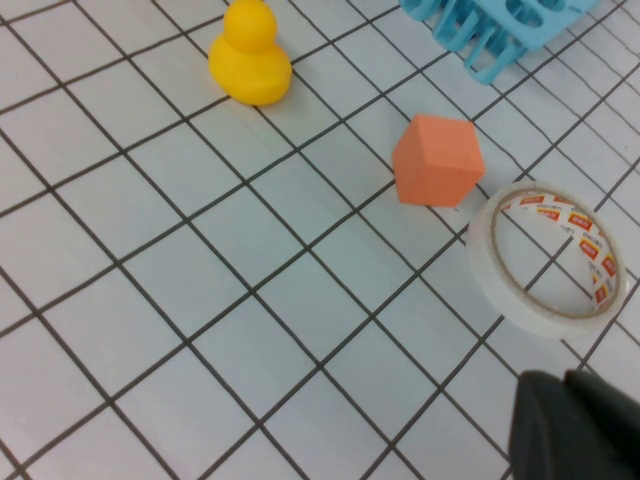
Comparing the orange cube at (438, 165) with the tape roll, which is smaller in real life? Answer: orange cube
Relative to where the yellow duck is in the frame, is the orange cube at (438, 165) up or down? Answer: down
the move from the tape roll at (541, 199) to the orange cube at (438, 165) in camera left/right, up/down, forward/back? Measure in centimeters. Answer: left: 7.4, then up: 1.4, then back: 5.2
